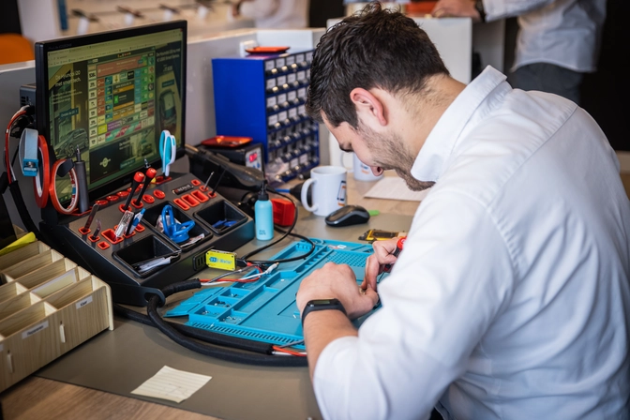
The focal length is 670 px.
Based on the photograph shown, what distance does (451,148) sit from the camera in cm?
92

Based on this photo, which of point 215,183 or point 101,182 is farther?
point 215,183

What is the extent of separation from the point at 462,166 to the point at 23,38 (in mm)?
2795

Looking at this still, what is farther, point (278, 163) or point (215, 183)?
point (278, 163)

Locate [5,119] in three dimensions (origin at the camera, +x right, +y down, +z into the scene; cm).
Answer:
(-60, -17, 130)

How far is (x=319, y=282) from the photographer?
108cm

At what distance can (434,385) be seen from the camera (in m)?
0.75

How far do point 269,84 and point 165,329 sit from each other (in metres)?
1.01

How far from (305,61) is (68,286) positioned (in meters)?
1.25

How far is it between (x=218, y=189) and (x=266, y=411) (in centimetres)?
87

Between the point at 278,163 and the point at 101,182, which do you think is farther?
the point at 278,163

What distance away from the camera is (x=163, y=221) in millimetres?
1409

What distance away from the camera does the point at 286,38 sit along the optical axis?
2221 mm

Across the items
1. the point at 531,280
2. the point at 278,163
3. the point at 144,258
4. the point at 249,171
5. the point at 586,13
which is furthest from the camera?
the point at 586,13

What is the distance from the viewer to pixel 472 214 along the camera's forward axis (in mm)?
758

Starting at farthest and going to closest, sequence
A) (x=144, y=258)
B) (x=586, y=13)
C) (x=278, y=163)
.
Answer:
(x=586, y=13), (x=278, y=163), (x=144, y=258)

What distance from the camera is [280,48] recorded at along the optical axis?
6.77 feet

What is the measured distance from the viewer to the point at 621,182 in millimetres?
995

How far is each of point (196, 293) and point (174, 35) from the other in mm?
627

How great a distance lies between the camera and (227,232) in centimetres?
147

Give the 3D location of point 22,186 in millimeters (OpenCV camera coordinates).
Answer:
(-587, -48, 1353)

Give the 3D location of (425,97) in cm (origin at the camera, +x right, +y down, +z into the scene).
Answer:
(16, -16, 95)

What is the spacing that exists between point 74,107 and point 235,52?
0.94 m
